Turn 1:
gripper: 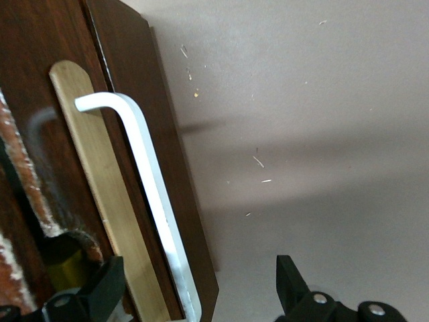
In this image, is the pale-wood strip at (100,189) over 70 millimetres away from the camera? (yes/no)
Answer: yes
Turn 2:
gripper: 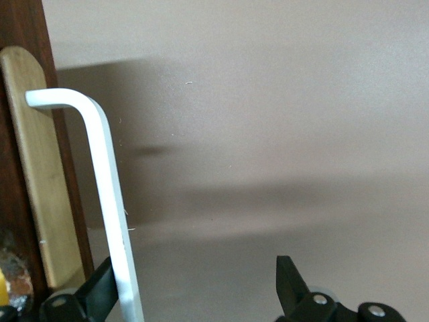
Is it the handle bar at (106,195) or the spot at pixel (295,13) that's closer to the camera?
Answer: handle bar at (106,195)
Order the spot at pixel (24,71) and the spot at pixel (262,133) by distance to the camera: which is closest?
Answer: spot at pixel (24,71)
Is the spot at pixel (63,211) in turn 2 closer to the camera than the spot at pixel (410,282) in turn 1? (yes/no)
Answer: yes
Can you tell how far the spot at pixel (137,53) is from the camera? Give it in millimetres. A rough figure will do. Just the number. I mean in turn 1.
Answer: 230
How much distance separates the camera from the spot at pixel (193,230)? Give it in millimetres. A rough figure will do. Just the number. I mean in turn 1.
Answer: 277
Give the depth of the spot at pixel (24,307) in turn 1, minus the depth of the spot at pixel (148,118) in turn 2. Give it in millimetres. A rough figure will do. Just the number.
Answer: -156
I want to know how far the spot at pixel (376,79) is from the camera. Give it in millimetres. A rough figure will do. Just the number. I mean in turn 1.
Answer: 246
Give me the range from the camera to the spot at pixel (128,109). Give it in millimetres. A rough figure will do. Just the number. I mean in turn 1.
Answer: 144
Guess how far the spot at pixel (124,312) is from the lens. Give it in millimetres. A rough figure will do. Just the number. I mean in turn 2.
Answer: 132
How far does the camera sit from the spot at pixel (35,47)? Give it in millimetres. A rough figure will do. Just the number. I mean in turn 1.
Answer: 127
